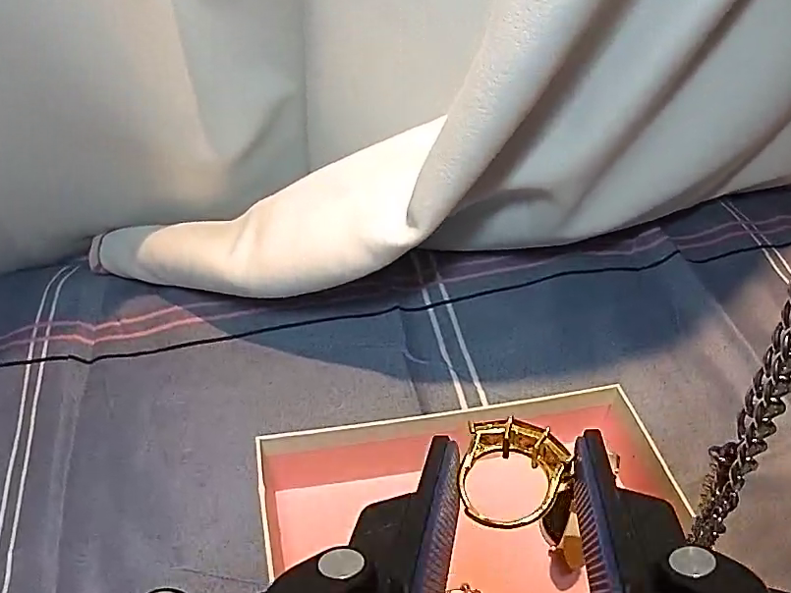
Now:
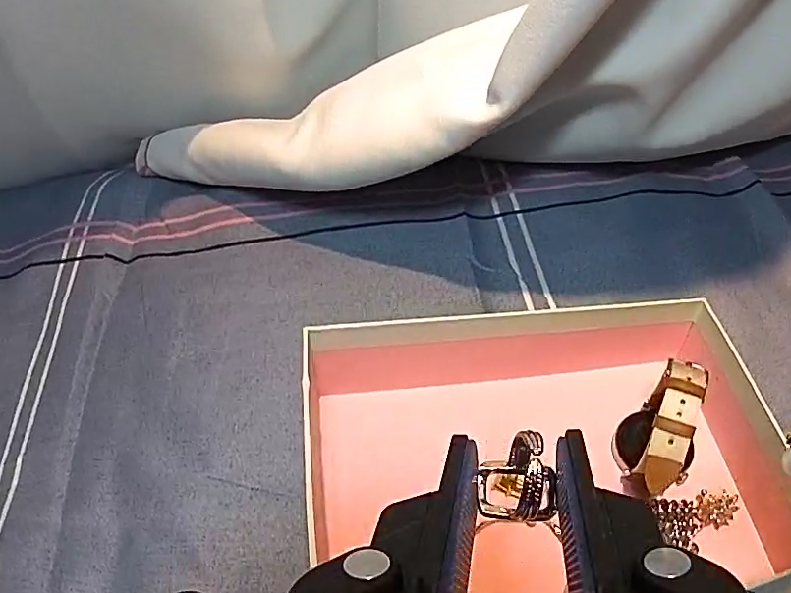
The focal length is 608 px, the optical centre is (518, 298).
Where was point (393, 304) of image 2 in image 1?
[336, 401]
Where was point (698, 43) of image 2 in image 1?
[605, 144]
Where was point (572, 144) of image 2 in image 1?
[496, 236]
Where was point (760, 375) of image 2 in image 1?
[677, 446]
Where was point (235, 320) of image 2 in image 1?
[194, 421]
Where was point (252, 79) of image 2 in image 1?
[191, 182]
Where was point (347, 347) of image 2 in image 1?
[295, 451]
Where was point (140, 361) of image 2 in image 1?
[110, 462]
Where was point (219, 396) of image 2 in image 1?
[186, 494]
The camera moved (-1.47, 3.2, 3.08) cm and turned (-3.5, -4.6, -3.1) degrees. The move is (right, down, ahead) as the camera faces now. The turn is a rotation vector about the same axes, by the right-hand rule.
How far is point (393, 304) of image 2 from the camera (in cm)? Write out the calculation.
Match in image 1: (336, 401)
Lens distortion: too large to triangulate
Depth by eye ≈ 33.8 cm
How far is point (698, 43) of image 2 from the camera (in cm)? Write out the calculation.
Match in image 1: (605, 144)
Lens distortion: too large to triangulate
Depth by eye ≈ 29.5 cm
